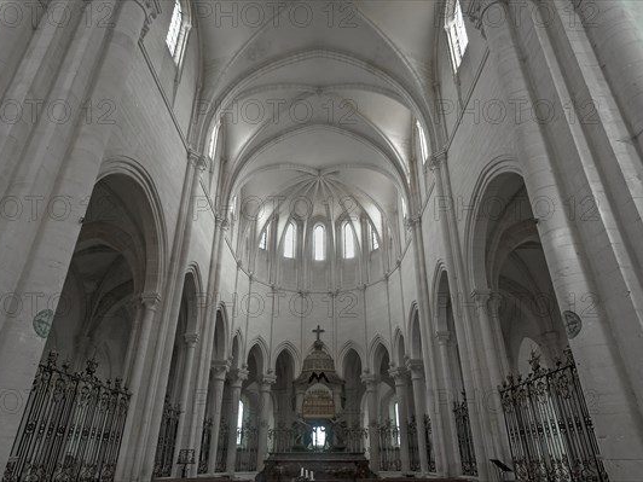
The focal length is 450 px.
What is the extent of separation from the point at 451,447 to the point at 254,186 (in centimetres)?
1618

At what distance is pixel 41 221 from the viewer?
6227mm

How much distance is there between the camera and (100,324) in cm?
1972

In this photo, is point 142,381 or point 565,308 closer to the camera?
point 565,308

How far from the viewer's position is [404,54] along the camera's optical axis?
16060 millimetres

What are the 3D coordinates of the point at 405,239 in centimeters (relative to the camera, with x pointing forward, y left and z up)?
(2231, -410, 6)

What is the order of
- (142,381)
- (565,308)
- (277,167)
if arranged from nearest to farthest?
(565,308) → (142,381) → (277,167)

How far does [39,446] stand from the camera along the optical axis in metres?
6.71

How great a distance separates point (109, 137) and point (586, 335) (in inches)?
327

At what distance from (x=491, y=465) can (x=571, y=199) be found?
22.8ft

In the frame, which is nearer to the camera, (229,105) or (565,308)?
(565,308)

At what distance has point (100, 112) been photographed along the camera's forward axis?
7.34m

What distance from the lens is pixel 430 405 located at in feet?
51.7

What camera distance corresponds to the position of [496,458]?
10.2 meters

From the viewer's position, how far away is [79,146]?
22.8 ft

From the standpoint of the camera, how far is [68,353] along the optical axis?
62.0 ft

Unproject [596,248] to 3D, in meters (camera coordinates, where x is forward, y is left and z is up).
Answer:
(6.02, -3.59, -0.09)

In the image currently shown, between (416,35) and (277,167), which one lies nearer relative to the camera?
(416,35)

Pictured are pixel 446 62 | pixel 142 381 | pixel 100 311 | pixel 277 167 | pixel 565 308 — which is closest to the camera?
pixel 565 308

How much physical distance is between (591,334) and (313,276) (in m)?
22.3

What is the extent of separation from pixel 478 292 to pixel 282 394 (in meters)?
19.1

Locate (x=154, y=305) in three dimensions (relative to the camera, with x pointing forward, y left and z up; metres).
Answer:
(11.69, 4.35, -1.66)

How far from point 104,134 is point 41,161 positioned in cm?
128
